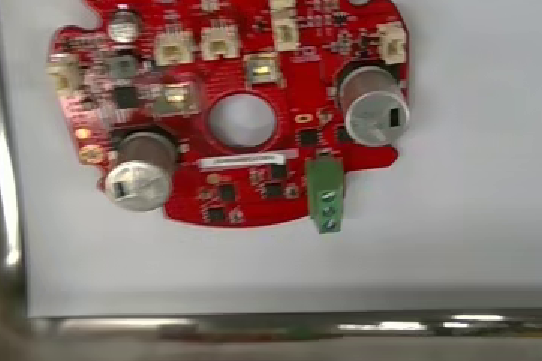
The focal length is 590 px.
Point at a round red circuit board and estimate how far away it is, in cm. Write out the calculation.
Location: (232, 72)
Endpoints: (48, 62), (408, 82)
Size in pixels = √((408 - 48)² + (82 - 62)²) = 361 px
True size ≈ 9.2 cm
Distance = focal length × true size / size in pixels = 590 × 9.2 / 361 = 15.0 cm
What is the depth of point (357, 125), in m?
0.145
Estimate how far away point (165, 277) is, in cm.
18.4
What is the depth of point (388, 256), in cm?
19.0
